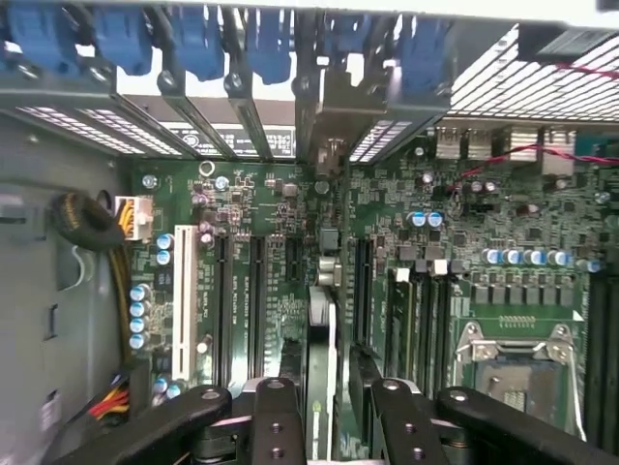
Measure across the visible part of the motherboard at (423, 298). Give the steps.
Physical size ≈ 27.1 cm
Opposite edges: (132, 298), (588, 298)
Size in the image = 588 - 132 = 456 px
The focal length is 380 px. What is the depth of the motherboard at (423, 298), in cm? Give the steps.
Depth = focal length × physical size / size in the image = 380 × 27.1 / 456 = 22.6 cm
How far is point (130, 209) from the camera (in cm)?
19.6
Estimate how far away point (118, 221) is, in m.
0.188
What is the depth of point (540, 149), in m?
0.198
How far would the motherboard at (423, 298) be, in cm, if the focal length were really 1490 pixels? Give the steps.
Depth = focal length × physical size / size in the image = 1490 × 27.1 / 456 = 88.6 cm
